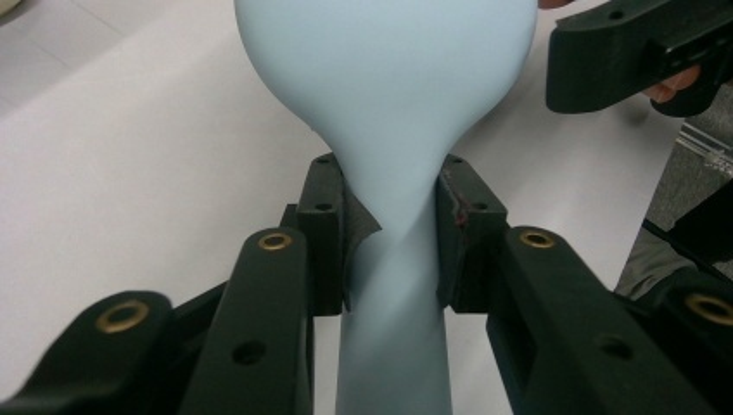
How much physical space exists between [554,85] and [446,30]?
0.033 meters

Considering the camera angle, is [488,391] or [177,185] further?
[177,185]

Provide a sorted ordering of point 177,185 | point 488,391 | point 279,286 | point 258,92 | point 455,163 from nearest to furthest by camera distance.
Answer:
point 279,286, point 455,163, point 488,391, point 177,185, point 258,92

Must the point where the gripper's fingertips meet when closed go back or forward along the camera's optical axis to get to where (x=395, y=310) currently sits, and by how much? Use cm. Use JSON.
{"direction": "back", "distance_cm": 1.7}

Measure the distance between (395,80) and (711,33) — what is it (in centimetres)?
7.1

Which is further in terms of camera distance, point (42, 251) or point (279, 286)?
point (42, 251)

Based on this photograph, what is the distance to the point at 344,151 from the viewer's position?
93mm

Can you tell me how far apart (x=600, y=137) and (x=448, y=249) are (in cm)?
16.5

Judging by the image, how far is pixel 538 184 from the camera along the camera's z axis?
0.616 ft

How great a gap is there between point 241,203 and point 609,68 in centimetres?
14.2

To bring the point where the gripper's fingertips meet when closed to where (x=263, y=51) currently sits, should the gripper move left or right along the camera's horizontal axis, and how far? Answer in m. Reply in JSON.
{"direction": "left", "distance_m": 0.026}

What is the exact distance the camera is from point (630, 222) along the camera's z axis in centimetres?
18.5

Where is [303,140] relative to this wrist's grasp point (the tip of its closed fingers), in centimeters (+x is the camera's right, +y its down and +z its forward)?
(-3.6, -2.8, 7.6)

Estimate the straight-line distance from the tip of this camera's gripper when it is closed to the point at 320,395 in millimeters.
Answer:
86

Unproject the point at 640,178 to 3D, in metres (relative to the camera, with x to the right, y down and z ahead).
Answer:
(0.144, -0.015, 0.196)

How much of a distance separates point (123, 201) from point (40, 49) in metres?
0.102

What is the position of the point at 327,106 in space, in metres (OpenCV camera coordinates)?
(-0.009, -0.023, 0.083)

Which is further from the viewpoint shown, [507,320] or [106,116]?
[106,116]

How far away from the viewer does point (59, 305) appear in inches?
5.67

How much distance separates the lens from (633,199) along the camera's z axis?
0.624 feet

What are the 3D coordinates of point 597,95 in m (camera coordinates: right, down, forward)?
(0.055, -0.027, 0.090)

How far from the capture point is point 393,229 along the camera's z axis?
0.096 m

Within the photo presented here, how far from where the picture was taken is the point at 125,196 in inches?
6.44

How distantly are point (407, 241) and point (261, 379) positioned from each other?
0.056 m

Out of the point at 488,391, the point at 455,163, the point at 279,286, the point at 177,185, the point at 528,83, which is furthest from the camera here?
the point at 528,83

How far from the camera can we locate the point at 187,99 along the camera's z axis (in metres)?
0.186

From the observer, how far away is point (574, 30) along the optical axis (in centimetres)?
8.1
